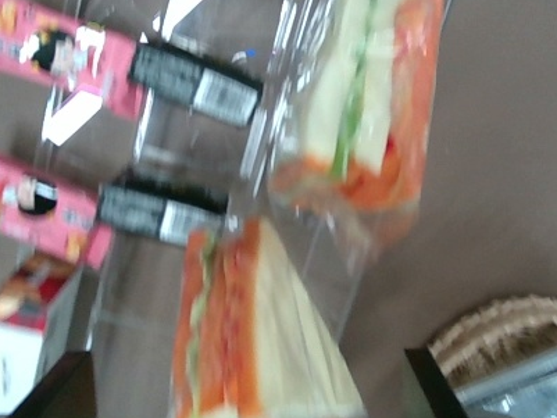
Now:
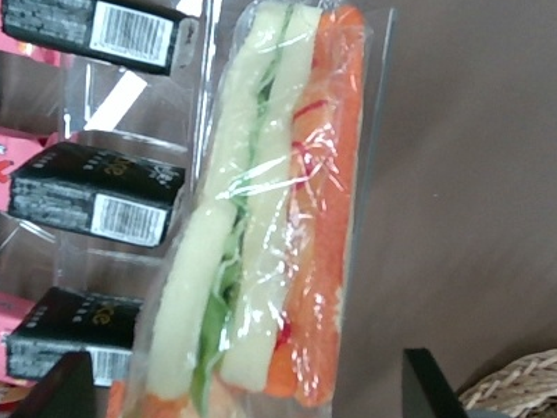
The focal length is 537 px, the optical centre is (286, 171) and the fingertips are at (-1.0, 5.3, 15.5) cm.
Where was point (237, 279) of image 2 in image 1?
[361, 105]
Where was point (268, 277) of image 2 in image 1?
[383, 107]
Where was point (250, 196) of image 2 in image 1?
[368, 55]
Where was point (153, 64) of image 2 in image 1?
out of view
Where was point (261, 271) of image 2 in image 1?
[378, 103]
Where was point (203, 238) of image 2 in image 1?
[337, 73]
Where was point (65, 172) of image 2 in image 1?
[179, 51]
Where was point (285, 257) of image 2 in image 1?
[393, 99]
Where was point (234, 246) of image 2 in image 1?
[358, 85]
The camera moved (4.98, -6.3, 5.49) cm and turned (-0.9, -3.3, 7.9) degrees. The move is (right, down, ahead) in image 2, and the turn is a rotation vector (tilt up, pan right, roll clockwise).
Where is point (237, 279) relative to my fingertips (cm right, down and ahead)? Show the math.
Match in image 1: (361, 105)
Lens distortion: small
Without the rotation = (361, 105) rotated by (0.9, 3.3, -7.9) degrees = (382, 84)
Disparity in y = 84 - 279 = -195 px
Pixels from centre = 84 - 171 = -87 px
Depth = (focal length · move down - pixels from centre · move ahead) / disparity = (537 · (-6.3) - (-87) · 5.49) / (-195) = (-3383.1 - (-477.63)) / (-195) = -2905.47 / (-195) = 14.9 cm
Right of the camera = (x - centre x) · depth / focal length = (237 - 286) · 14.9 / 537 = -1.4 cm
Down from the camera = (y - centre y) · depth / focal length = (279 - 171) · 14.9 / 537 = 3.0 cm
Offset = (right, down, depth) - fingertips = (-1.4, 3.0, 14.9) - (-1.0, 5.3, 15.5) = (-0.4, -2.3, -0.6) cm
Between the fingers? no
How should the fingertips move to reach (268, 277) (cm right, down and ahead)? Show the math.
Match in image 1: (383, 107)
Lens distortion: small
Without the rotation = (383, 107) rotated by (0.9, 3.3, -7.9) degrees = (405, 83)
Disparity in y = 83 - 277 = -194 px
Pixels from centre = 83 - 171 = -88 px
Depth = (focal length · move down - pixels from centre · move ahead) / disparity = (537 · (-6.3) - (-88) · 5.49) / (-194) = (-3383.1 - (-483.12)) / (-194) = -2899.98 / (-194) = 14.9 cm
Right of the camera = (x - centre x) · depth / focal length = (268 - 286) · 14.9 / 537 = -0.5 cm
Down from the camera = (y - centre y) · depth / focal length = (277 - 171) · 14.9 / 537 = 2.9 cm
Offset = (right, down, depth) - fingertips = (-0.5, 2.9, 14.9) - (-1.0, 5.3, 15.5) = (0.5, -2.4, -0.6) cm
Between the fingers? no
